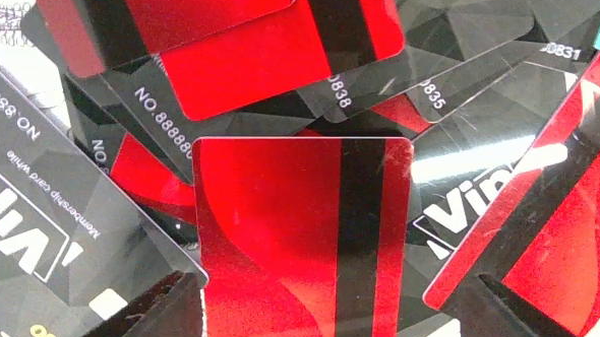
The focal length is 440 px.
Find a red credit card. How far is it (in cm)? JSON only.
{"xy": [302, 197], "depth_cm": 11.3}
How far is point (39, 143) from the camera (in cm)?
10.5
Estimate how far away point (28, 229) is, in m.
0.111
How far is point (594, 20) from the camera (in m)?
0.106
